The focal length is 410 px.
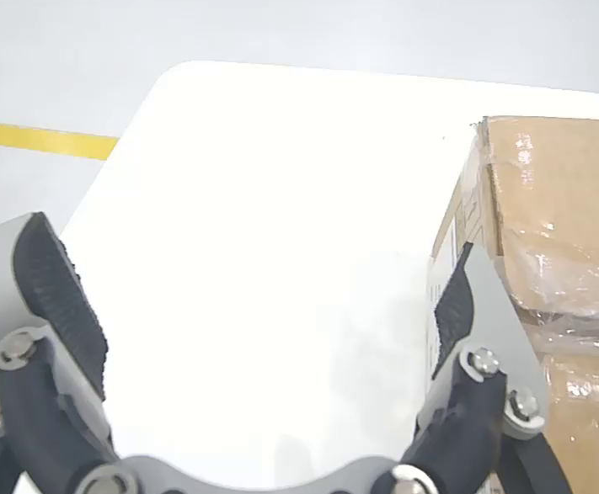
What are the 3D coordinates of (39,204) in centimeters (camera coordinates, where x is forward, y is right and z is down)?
(119.8, -83.0, -13.2)

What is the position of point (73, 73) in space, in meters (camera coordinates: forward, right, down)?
(1.494, -0.906, -0.698)

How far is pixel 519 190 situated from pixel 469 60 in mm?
1368

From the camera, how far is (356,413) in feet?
1.025

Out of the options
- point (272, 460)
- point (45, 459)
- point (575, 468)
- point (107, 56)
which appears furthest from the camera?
point (107, 56)

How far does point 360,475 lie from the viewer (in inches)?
2.62

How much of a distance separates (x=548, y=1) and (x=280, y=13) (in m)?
0.990

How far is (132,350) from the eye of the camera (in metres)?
0.344

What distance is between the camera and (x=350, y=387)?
0.322 meters

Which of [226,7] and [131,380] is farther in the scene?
[226,7]

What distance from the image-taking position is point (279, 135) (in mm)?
452

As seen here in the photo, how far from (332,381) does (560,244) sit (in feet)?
0.645

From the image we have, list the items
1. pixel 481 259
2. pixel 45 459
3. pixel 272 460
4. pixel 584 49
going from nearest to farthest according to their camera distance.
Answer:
pixel 45 459 < pixel 481 259 < pixel 272 460 < pixel 584 49

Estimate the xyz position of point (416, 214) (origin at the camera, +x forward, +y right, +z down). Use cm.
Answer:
(39.0, 11.0, -3.1)

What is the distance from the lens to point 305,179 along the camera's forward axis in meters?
0.419

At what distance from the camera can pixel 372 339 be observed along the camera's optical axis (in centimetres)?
33.8

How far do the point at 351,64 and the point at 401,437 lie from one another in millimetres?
1329

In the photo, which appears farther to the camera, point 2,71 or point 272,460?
point 2,71

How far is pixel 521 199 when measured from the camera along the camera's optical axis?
19.8 cm

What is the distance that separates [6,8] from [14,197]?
51.00 inches

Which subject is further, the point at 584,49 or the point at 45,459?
the point at 584,49

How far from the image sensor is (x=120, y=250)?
0.394 m

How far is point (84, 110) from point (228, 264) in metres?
1.349
